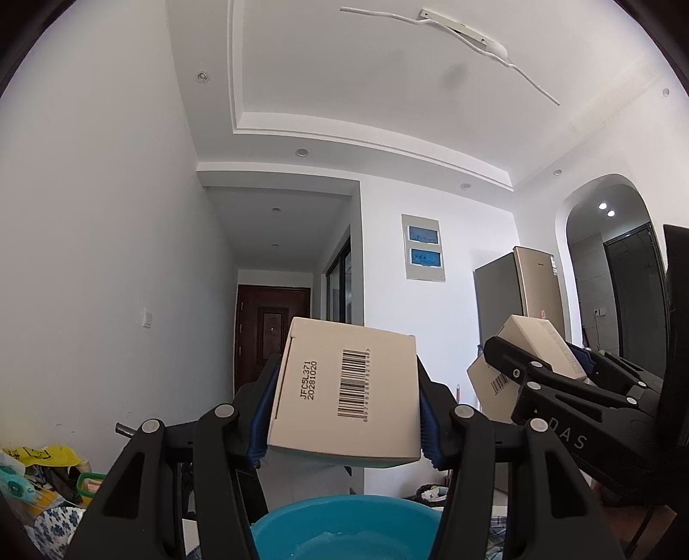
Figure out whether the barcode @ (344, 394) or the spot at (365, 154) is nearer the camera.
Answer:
The nearer one is the barcode @ (344, 394).
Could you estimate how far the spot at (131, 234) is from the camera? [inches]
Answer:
The spot at (131, 234) sits about 41.7 in away.
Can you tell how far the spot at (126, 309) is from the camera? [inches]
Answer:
Around 40.6 in.
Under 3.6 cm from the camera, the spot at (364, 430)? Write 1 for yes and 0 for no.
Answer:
0
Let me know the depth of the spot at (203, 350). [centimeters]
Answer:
Roughly 243.1 cm.
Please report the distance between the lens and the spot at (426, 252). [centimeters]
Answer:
Looks like 204.3 cm.
